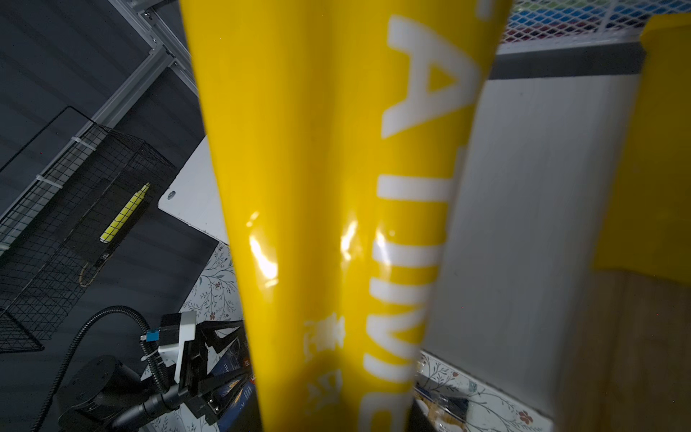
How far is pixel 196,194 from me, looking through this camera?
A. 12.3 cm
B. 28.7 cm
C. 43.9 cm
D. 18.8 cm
B
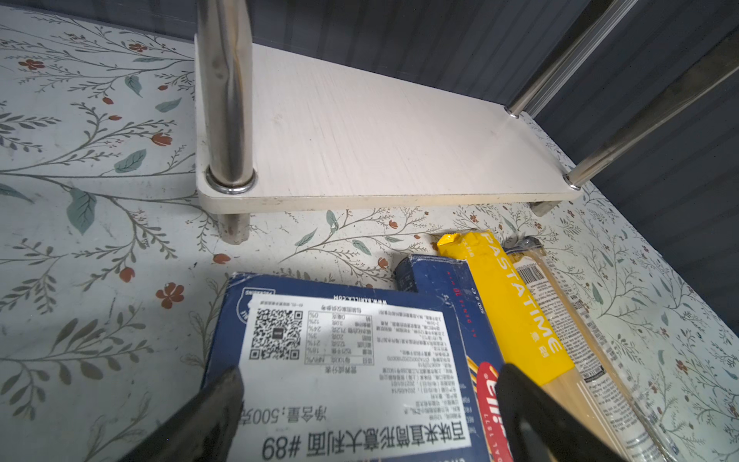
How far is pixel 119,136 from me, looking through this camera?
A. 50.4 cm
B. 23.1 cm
B
